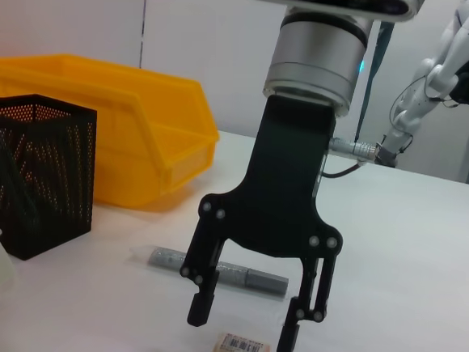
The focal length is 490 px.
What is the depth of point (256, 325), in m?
0.345
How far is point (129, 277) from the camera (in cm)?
37.9
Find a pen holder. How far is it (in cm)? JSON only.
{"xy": [40, 174], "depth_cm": 37.2}
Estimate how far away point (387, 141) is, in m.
2.036
